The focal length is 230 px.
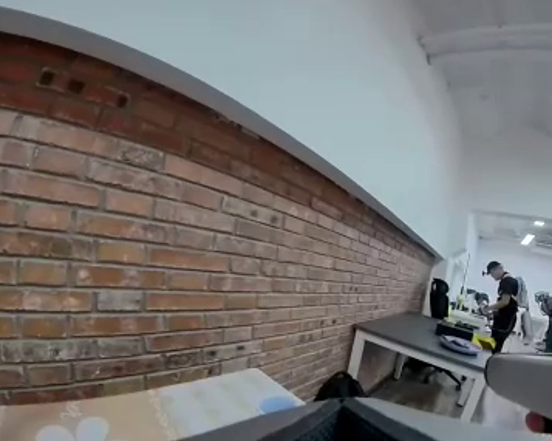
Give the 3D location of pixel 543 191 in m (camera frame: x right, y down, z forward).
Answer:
(2.894, -0.587, 1.651)

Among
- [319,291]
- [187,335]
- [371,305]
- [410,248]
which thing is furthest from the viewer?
[410,248]

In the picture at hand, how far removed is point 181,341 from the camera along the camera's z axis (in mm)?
628

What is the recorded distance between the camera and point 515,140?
6.534 ft

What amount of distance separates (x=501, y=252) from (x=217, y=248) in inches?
285.10

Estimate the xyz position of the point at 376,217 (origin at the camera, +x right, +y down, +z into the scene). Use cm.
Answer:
(59.4, -3.8, 133.9)

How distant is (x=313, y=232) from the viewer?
98.8 cm

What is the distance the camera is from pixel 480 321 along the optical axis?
181.6 cm

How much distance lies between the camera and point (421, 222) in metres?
1.54

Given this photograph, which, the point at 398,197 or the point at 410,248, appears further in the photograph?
the point at 410,248

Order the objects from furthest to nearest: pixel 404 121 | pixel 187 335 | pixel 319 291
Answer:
1. pixel 404 121
2. pixel 319 291
3. pixel 187 335

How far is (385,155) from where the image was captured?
1.09 m

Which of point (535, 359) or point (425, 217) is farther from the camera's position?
point (425, 217)

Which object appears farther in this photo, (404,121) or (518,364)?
(404,121)

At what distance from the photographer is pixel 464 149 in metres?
2.47

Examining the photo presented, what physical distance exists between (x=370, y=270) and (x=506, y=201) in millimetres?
2224

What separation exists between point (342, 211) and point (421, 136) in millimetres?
895

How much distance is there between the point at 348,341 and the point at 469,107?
2.72 metres

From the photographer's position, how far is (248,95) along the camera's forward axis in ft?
2.00

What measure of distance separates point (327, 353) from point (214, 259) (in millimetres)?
817

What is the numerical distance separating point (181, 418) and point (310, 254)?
753 mm

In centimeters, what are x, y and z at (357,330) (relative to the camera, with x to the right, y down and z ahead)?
(47.0, 63.9, 120.8)

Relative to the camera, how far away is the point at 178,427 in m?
0.32
